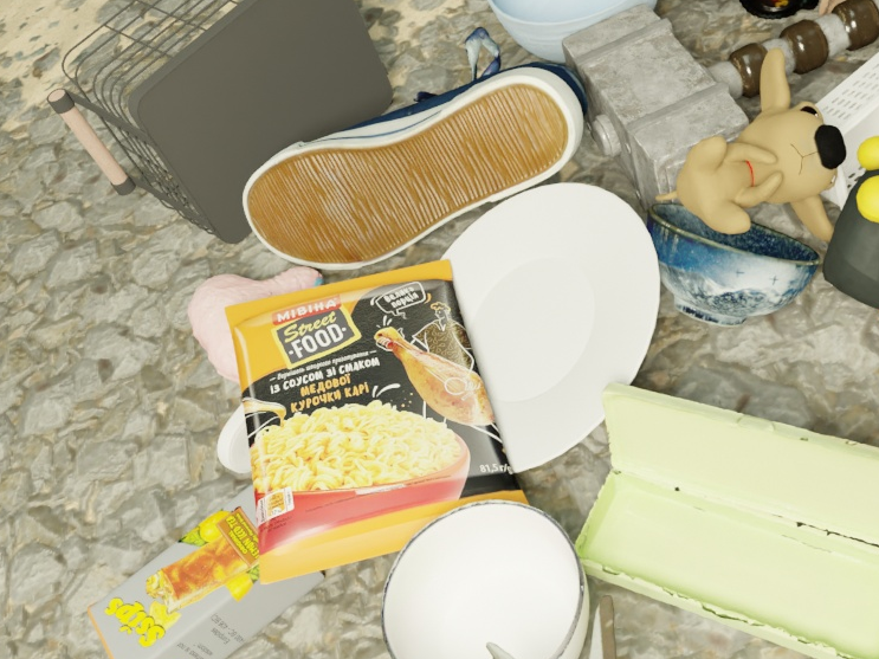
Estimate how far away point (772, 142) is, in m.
0.640
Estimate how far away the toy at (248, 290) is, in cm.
81.0
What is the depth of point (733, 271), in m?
0.677
